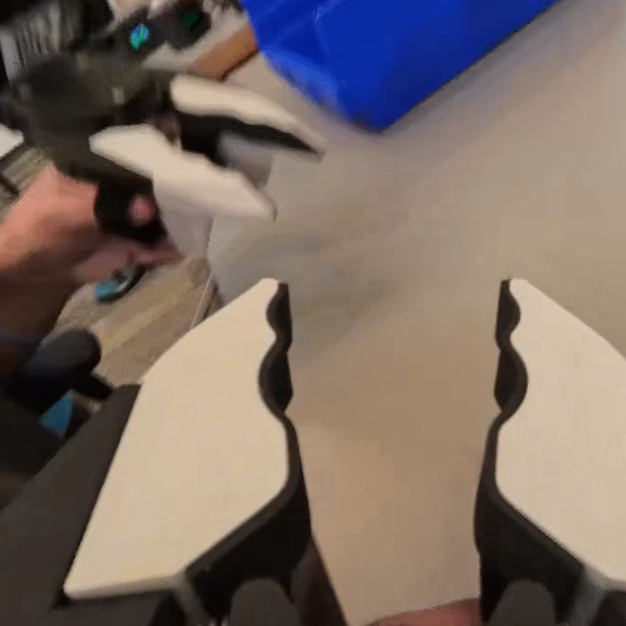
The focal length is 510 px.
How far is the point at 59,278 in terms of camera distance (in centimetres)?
37.1

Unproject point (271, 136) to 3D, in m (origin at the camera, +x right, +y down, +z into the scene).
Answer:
(-0.020, -0.100, 0.297)

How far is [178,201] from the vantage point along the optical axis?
0.855ft

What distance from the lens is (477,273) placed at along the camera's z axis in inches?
10.49

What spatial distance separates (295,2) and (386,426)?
1.518 ft

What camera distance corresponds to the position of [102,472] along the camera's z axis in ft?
0.26

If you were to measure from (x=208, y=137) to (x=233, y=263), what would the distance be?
11.4cm

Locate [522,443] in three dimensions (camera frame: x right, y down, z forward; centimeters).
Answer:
(3.3, 2.0, 7.4)

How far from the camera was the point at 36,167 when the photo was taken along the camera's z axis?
14.306 feet

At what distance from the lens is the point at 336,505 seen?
22.7 centimetres

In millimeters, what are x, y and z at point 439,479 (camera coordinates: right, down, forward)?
(54, 70, 206)

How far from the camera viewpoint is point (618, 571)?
2.20 inches

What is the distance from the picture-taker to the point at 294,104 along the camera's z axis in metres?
0.55

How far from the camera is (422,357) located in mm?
251

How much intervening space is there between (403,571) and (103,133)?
9.66 inches
